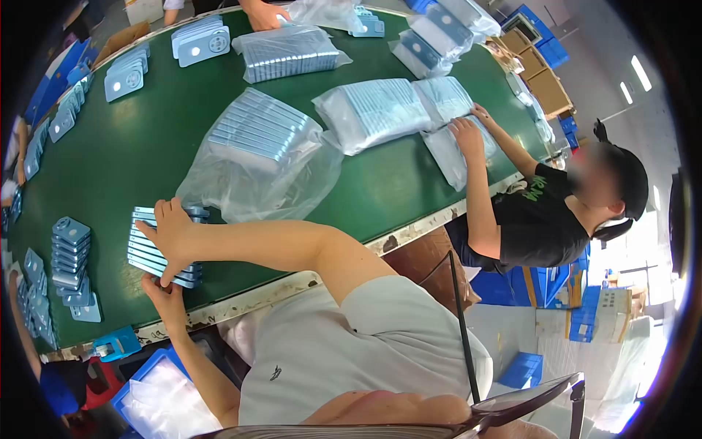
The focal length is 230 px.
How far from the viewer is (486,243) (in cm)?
47.7

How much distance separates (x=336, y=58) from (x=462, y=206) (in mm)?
596

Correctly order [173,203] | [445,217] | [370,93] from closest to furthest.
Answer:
[173,203]
[370,93]
[445,217]

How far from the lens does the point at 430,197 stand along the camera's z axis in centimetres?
61.0

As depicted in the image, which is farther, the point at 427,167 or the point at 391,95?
the point at 427,167

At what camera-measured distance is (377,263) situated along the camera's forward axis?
284 millimetres

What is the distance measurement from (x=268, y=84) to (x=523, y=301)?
1529mm

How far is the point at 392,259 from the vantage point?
1154 millimetres

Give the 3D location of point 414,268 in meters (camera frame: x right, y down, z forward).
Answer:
(0.326, 0.206, 0.994)

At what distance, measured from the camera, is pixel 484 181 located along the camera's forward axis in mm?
482

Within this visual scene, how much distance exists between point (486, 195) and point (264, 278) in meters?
0.546

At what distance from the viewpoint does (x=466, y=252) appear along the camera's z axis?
2.452 feet

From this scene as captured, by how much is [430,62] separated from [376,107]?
37.2cm

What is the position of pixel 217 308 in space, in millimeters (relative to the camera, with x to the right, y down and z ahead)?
(-260, 176, 386)

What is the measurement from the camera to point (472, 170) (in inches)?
19.28

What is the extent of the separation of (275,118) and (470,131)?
19.09 inches

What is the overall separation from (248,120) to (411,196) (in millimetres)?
444

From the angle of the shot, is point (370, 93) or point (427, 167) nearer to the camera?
point (370, 93)

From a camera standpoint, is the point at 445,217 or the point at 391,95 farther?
the point at 445,217

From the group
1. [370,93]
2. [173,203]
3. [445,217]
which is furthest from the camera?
[445,217]

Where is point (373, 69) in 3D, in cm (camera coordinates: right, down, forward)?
(10.1, -53.5, 64.3)

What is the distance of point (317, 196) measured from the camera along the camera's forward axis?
0.477 meters

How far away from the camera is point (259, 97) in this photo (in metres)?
0.405
